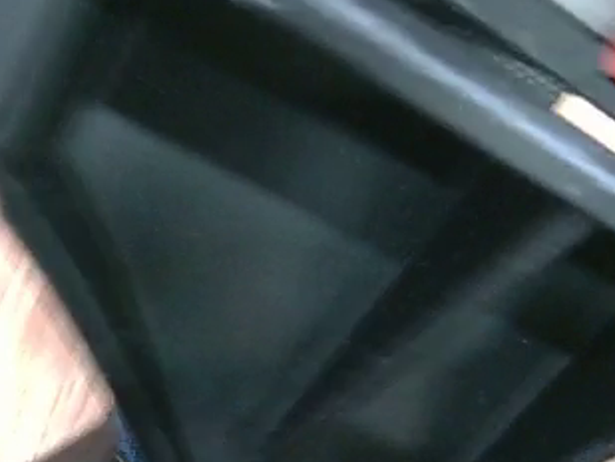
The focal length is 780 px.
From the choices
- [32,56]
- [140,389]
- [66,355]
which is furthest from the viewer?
[66,355]

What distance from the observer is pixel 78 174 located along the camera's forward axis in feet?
0.198

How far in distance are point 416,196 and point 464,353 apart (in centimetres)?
1.6

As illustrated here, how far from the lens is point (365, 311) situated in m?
0.071

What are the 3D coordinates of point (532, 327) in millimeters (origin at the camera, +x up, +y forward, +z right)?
(-9, 71, 21)

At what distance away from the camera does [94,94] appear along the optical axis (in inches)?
2.25

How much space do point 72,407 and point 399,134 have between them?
0.111 metres

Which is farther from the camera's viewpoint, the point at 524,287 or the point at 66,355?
the point at 66,355

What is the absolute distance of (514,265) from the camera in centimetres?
6.1

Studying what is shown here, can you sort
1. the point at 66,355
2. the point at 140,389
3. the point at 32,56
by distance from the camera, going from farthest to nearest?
the point at 66,355 → the point at 140,389 → the point at 32,56

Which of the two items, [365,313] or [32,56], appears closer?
[32,56]

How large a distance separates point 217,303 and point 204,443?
0.058 feet

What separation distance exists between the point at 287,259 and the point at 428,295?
0.041 ft

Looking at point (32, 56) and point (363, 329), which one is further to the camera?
point (363, 329)

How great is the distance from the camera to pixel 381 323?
0.070 meters

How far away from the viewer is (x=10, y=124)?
0.165 ft

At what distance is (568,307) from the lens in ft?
0.231

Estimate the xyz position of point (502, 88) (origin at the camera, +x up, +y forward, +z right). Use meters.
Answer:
(0.009, 0.048, 0.012)

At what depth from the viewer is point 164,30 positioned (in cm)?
5.6

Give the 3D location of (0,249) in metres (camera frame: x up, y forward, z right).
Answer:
(-0.004, 0.152, -0.059)

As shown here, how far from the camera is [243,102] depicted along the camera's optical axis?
60 millimetres

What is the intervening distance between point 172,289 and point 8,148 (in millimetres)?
21
